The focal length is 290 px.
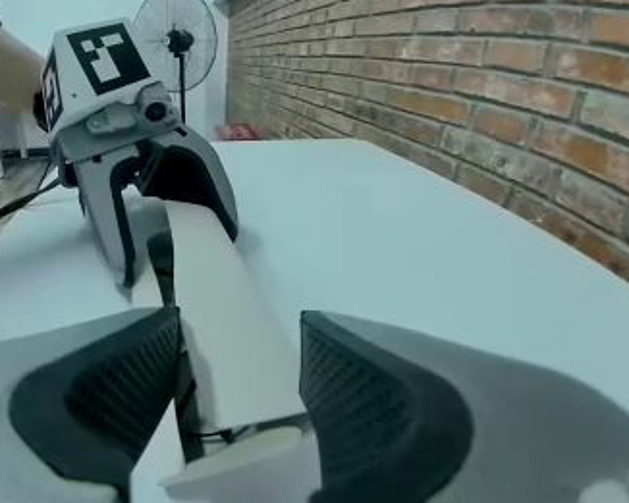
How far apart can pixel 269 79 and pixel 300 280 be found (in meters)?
1.424

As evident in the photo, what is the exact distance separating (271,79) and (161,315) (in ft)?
4.941

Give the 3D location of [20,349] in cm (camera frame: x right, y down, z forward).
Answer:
(-7.8, 3.4, 5.8)

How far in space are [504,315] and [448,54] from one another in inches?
20.07

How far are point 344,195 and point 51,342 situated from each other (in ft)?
1.134

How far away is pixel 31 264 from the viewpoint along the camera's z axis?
0.177m

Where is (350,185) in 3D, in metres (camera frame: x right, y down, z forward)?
(0.051, -0.089, 0.405)

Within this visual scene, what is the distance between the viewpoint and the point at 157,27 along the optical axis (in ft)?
5.266

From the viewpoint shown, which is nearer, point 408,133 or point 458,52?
point 458,52

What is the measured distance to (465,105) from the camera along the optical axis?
0.497 m

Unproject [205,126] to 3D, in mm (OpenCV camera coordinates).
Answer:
(-1009, -1161, 2433)

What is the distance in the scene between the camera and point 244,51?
5.351 feet

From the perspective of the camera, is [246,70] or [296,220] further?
[246,70]

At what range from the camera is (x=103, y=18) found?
4.851ft

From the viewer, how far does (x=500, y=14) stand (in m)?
0.371

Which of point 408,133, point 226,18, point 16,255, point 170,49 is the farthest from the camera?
point 226,18

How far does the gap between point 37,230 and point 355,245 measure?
0.315 metres

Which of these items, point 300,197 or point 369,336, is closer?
point 369,336

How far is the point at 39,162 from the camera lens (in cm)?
182.9

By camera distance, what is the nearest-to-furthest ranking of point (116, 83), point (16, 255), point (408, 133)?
point (116, 83) → point (16, 255) → point (408, 133)

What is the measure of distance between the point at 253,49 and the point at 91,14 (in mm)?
1609

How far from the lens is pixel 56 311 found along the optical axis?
0.156 metres

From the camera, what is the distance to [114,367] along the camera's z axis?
7.7cm
